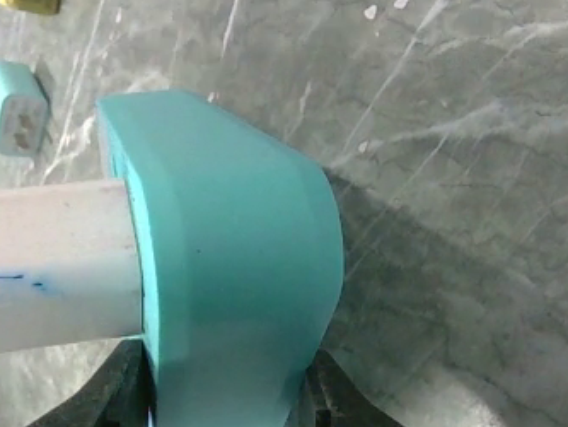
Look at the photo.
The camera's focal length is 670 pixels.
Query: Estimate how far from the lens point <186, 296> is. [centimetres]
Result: I'd say 10.0 centimetres.
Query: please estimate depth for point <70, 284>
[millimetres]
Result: 116 millimetres from the camera.
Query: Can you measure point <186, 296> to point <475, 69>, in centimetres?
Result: 9.1 centimetres or so.
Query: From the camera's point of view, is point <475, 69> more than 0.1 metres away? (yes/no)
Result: Yes
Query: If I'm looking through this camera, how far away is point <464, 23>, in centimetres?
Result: I'd say 15.9 centimetres.
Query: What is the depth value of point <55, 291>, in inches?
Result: It's roughly 4.6 inches from the lens.
